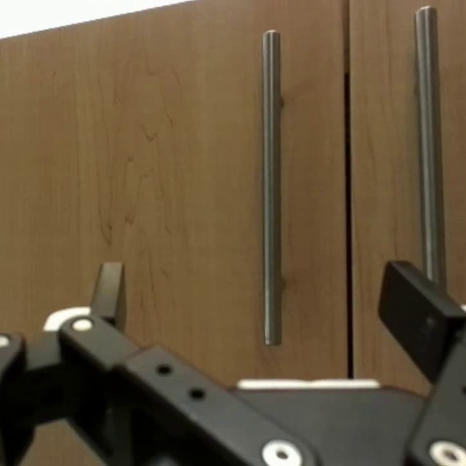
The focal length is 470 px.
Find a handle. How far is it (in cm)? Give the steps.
Location: (272, 188)
Endpoints: (272, 30), (272, 345)
Size in pixels = 345 - 30 = 315 px
Physical size ≈ 20.8 cm
Depth = focal length * physical size / size in pixels = 470 * 20.8 / 315 = 31.0 cm
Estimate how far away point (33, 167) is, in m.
0.405
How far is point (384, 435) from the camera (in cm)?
8.3
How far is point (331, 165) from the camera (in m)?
0.312
